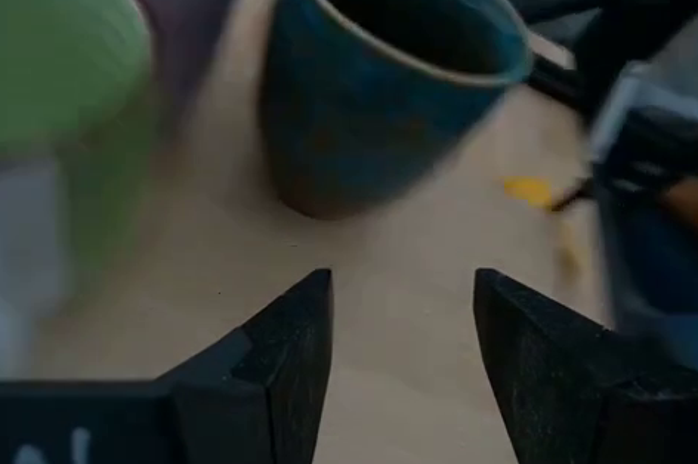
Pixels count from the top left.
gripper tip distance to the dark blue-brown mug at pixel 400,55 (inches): 3
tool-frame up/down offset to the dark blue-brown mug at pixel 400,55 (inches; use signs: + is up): 2
